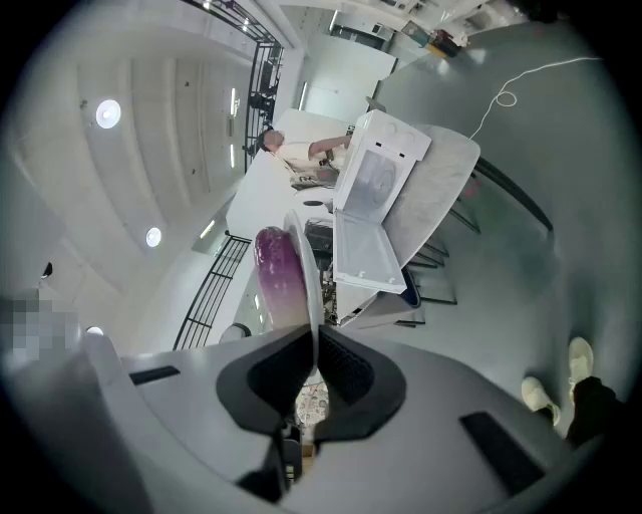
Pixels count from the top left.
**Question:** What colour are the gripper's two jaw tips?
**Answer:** Black

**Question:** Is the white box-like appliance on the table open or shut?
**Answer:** The white box-like appliance is open.

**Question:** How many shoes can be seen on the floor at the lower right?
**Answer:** Two shoes can be seen there.

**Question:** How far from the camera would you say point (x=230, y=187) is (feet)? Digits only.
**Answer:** 18.4

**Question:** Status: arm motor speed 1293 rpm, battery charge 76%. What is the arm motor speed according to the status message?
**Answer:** The arm motor speed is 1293 rpm.

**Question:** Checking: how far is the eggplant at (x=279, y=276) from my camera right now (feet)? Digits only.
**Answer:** 0.4

